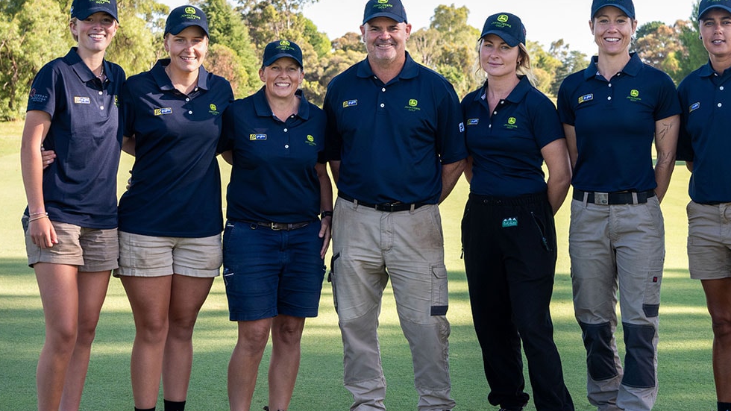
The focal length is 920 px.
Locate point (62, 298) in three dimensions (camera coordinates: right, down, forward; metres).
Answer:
(-1.40, 0.43, 4.33)

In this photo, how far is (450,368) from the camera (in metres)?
6.12

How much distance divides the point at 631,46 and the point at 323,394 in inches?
106

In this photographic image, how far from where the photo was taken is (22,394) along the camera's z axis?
217 inches

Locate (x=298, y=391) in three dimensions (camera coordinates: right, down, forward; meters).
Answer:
(-0.40, 1.13, 5.61)

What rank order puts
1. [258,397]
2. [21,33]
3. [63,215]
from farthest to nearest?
1. [21,33]
2. [258,397]
3. [63,215]

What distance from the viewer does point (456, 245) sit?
459 inches

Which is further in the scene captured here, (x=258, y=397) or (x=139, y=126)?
(x=258, y=397)

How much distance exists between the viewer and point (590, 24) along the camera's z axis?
4736 mm

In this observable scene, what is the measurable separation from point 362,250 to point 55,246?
4.98ft

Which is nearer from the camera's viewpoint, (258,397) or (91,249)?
(91,249)

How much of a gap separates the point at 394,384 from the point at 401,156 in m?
1.68

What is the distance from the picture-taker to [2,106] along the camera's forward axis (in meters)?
52.3

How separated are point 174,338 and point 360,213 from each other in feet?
3.76

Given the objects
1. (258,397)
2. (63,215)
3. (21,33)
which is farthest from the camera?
(21,33)

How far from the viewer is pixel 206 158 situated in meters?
4.67

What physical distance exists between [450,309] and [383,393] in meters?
3.14

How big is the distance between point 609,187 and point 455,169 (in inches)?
33.7

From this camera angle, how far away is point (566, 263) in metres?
10.5

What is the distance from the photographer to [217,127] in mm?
4671

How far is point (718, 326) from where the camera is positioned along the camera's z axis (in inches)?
179

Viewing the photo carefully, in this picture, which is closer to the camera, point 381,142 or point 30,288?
point 381,142

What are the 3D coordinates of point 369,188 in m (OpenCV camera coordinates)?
(0.02, -0.09, 4.82)
